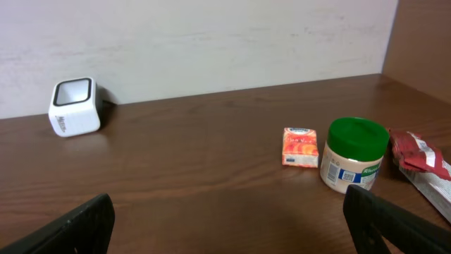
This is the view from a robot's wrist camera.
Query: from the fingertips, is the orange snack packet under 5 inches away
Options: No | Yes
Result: No
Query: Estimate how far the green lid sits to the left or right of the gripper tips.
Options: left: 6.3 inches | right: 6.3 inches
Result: right: 6.3 inches
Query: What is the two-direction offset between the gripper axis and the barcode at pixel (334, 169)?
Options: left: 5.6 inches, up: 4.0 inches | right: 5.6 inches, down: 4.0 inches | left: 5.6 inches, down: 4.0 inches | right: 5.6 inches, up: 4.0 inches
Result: right: 5.6 inches, down: 4.0 inches
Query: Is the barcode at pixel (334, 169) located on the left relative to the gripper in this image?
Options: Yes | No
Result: No
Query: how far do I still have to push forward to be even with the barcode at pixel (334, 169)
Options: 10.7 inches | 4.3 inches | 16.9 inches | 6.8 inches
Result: 6.8 inches
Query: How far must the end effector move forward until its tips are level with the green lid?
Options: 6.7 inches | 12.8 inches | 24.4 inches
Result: 6.7 inches
